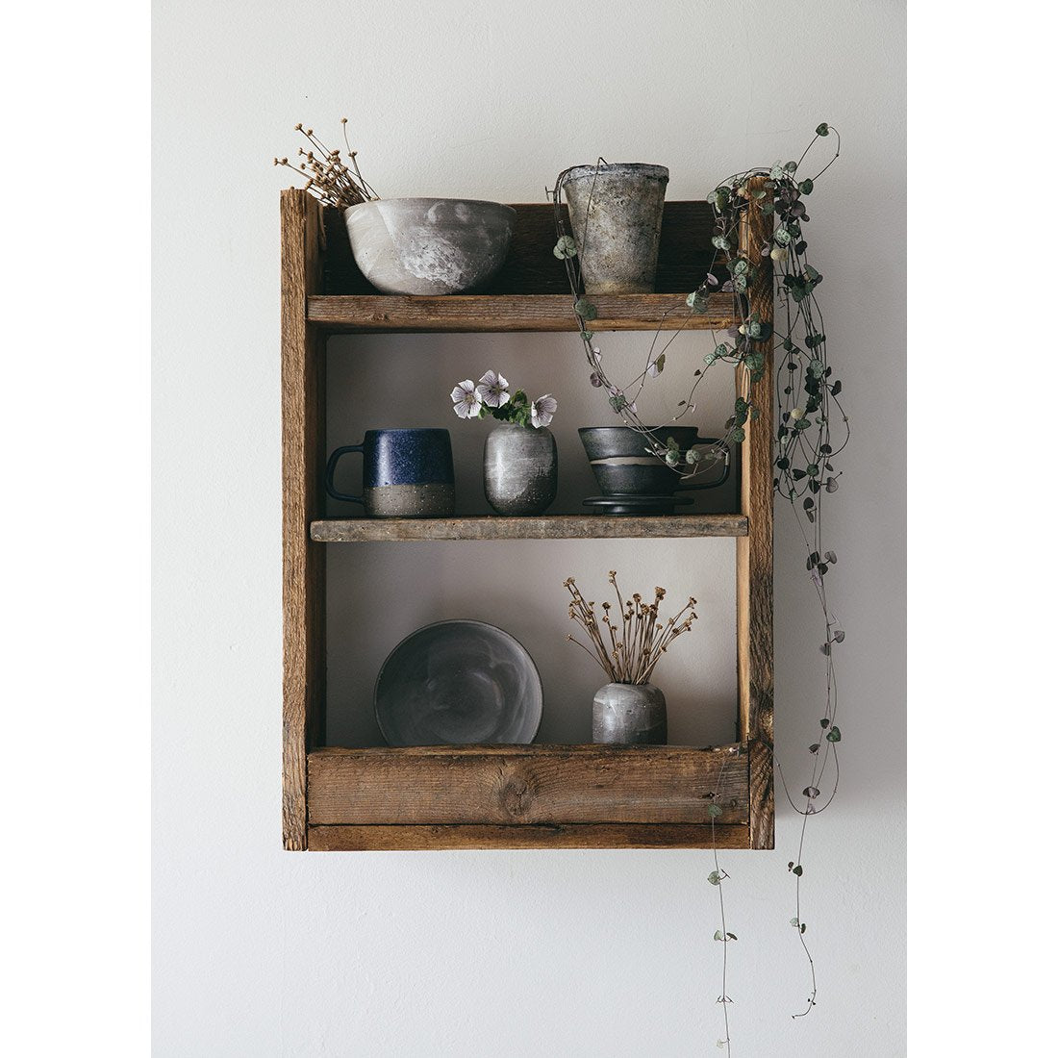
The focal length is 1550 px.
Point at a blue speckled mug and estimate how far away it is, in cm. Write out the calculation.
Position in the image: (401, 473)
Edge pixels: (327, 471), (454, 476)
Span in the image = sqrt((454 - 327)**2 + (476 - 471)**2) = 127 px
True span ~ 12.0 cm
Distance = focal length * true span / span in the image = 1550 * 12.0 / 127 = 146.5 cm
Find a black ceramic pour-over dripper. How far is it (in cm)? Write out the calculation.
Position in the image: (642, 465)
Edge pixels: (588, 454), (730, 468)
Span in the image = sqrt((730 - 588)**2 + (468 - 454)**2) = 143 px
True span ~ 13.5 cm
Distance = focal length * true span / span in the image = 1550 * 13.5 / 143 = 146.3 cm
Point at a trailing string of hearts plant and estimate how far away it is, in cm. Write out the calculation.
Position in the image: (795, 415)
Edge pixels: (726, 180), (808, 1012)
Span in the image = sqrt((808 - 726)**2 + (1012 - 180)**2) = 836 px
True span ~ 81.0 cm
Distance = focal length * true span / span in the image = 1550 * 81.0 / 836 = 150.2 cm
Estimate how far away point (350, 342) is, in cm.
157.1
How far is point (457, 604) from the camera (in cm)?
156.9
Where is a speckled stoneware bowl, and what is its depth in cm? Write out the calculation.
Position in the image: (430, 243)
Edge pixels: (351, 243), (510, 241)
Span in the image = sqrt((510 - 351)**2 + (243 - 241)**2) = 159 px
True span ~ 14.7 cm
Distance = focal length * true span / span in the image = 1550 * 14.7 / 159 = 143.3 cm
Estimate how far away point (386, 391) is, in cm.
157.0
